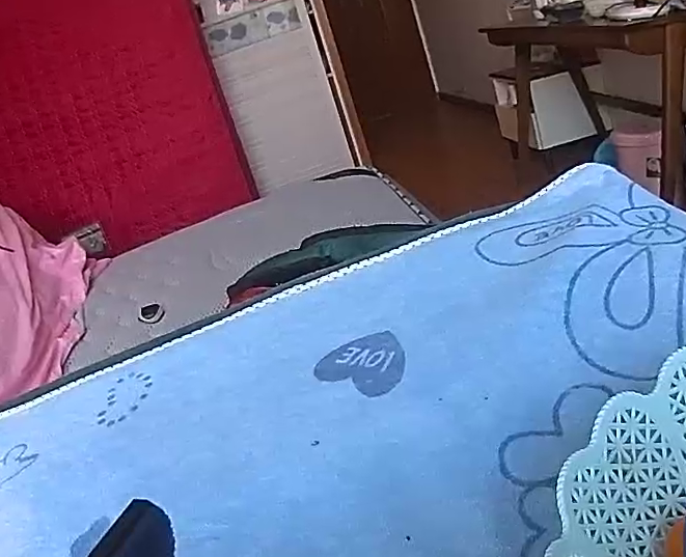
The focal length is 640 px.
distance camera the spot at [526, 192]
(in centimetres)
About 273.4cm
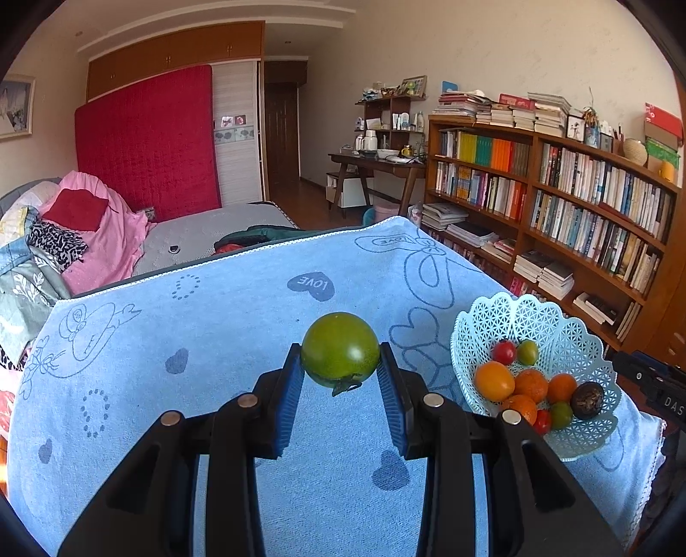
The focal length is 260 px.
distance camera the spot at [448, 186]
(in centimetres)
About 164.1cm
